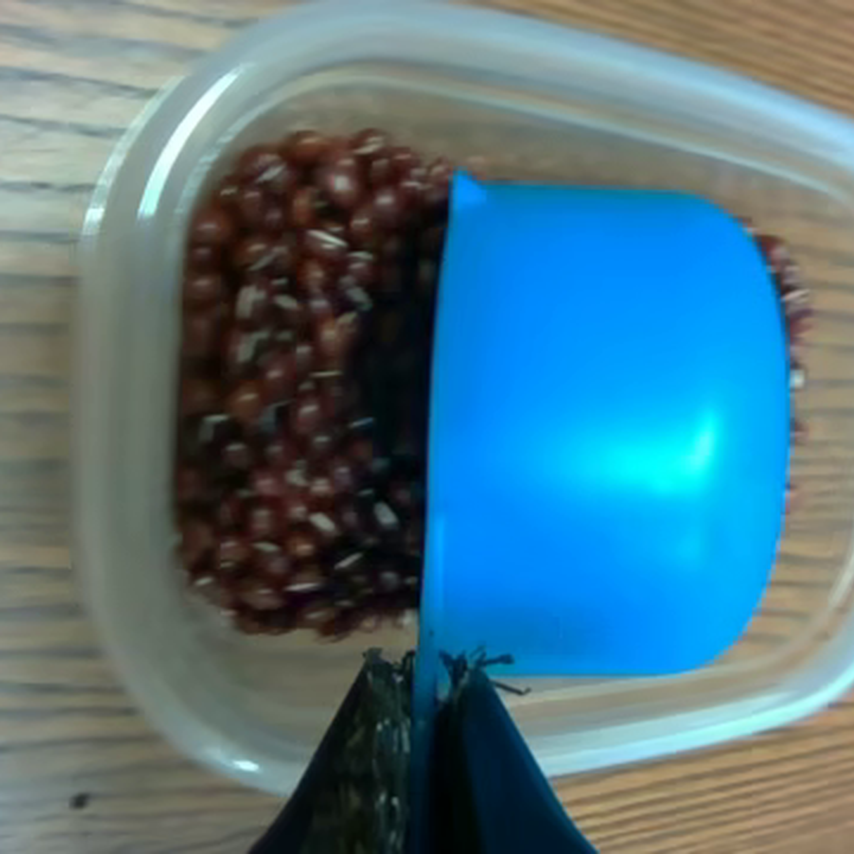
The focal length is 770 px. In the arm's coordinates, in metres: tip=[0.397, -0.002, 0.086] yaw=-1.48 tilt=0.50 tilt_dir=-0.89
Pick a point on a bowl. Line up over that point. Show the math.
Bowl: pixel (572, 107)
Spot straight below the gripper: (277, 517)
Error right in the image ~ 0.073 m
Error up in the image ~ 0.097 m
Image right, in the arm's axes = (cos(yaw), sin(yaw)) = (cos(-1.48), sin(-1.48)) = (0.091, -0.996)
Image up, in the arm's axes = (-sin(yaw), cos(yaw)) = (0.996, 0.091)
Move = error right * image right + error up * image up = 0.073 * (0.091, -0.996) + 0.097 * (0.996, 0.091) = (0.103, -0.064) m
Goal = tip + move = (0.397, -0.002) + (0.103, -0.064) = (0.500, -0.066) m
Distance to move = sqrt(0.103**2 + (-0.064)**2) = 0.121 m
Lined up to begin with (within 0.02 m)? 0.121 >= 0.02, so no
